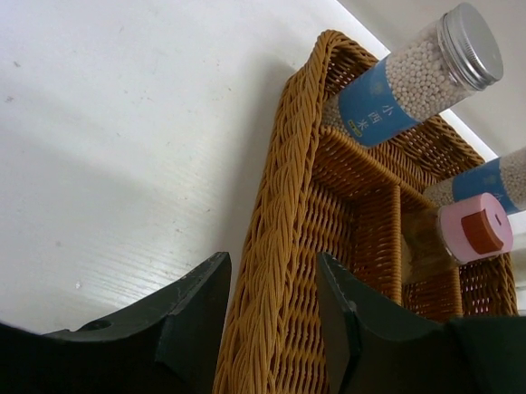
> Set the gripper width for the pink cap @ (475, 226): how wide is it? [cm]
Approx. 5.3 cm.
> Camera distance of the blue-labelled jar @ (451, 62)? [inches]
Approx. 9.0 in.
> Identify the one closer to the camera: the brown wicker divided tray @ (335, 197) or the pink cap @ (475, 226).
The pink cap.
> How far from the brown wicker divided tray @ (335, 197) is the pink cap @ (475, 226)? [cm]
Approx. 11.9 cm.
